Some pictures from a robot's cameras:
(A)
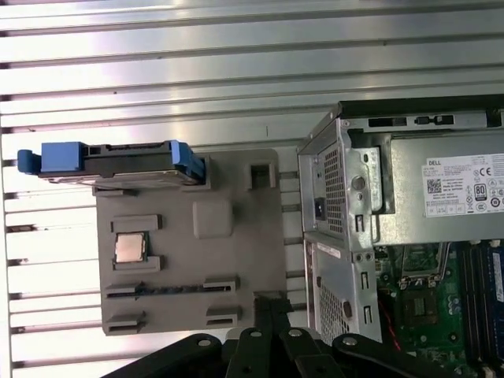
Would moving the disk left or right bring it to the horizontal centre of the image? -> right
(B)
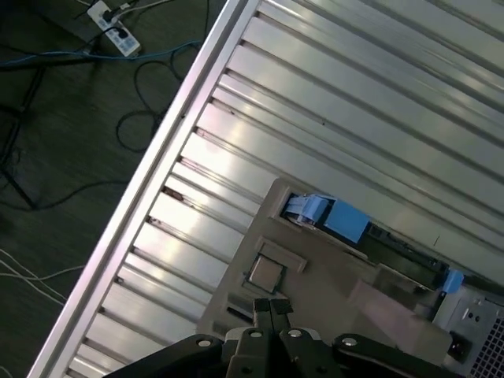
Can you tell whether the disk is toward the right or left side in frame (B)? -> right
